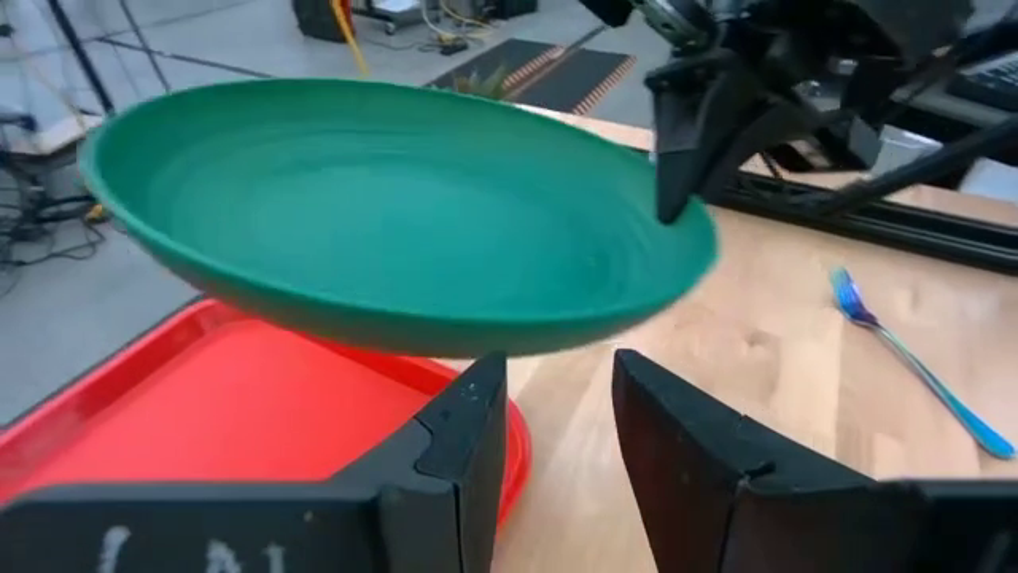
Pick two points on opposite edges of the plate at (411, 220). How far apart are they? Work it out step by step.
Physical size ~ 22.3 cm
Edge pixels: (87, 183), (714, 255)
Size in pixels = sqrt((714 - 87)**2 + (255 - 183)**2) = 631 px
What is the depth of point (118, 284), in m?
1.85
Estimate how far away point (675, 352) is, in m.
0.47
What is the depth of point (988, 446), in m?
0.38
